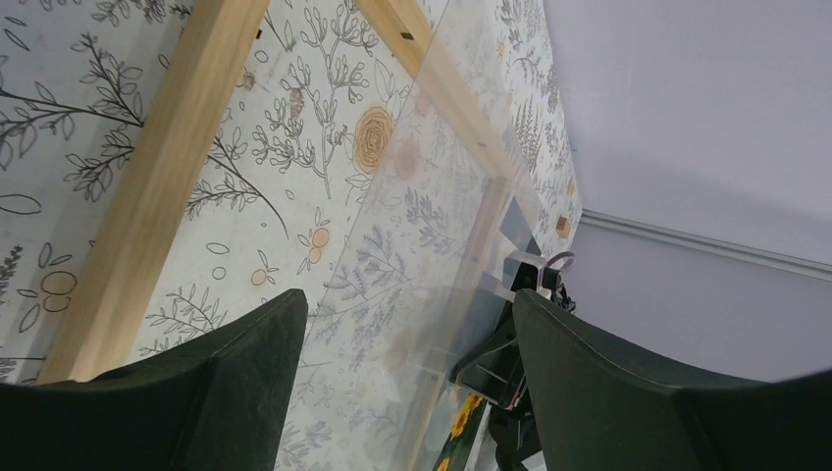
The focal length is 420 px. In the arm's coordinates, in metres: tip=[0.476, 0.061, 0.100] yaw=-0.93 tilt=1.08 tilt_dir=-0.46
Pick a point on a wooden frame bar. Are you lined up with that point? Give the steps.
Wooden frame bar: at (123, 269)
Spot straight below the gripper: (250, 238)
Offset right in the image ≈ -0.057 m
Offset up in the image ≈ 0.016 m (as if seen from straight overhead; perspective puts the point's pixel below the landing spot)
Image right, in the arm's axes = (cos(yaw), sin(yaw)) = (cos(-0.93), sin(-0.93)) = (0.598, -0.802)
Image up, in the arm's axes = (-sin(yaw), cos(yaw)) = (0.802, 0.598)
Move = offset right × image right + offset up × image up = -0.057 × (0.598, -0.802) + 0.016 × (0.802, 0.598) = (-0.021, 0.055) m
New position = tip + move = (0.476, 0.061) + (-0.021, 0.055) = (0.455, 0.116) m
Distance to move = √((-0.021)² + 0.055²) = 0.059 m
Lined up (within 0.02 m)? 0.059 ≥ 0.02, so no
